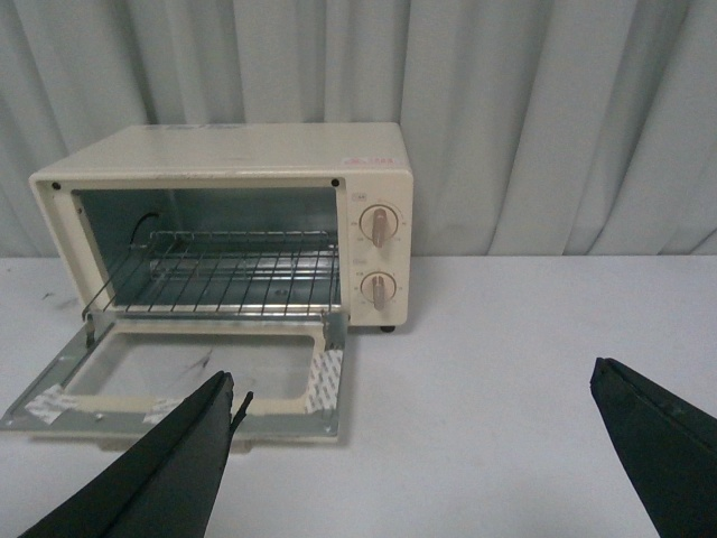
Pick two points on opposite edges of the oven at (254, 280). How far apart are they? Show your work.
True size ≈ 34.3 cm
Edges: (72, 278), (407, 283)
Size in the image = √((407 − 72)² + (283 − 278)²) = 335 px
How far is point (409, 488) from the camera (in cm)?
36.2
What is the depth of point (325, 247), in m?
0.607
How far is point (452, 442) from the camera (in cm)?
40.1
